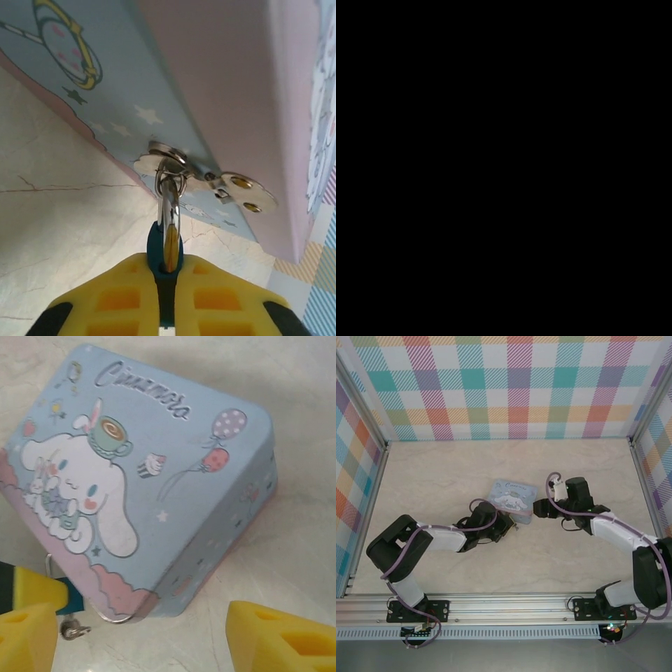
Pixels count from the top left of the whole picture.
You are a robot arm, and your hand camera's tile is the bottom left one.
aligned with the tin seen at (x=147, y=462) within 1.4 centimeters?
nope
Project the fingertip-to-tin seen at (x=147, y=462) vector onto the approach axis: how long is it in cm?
8
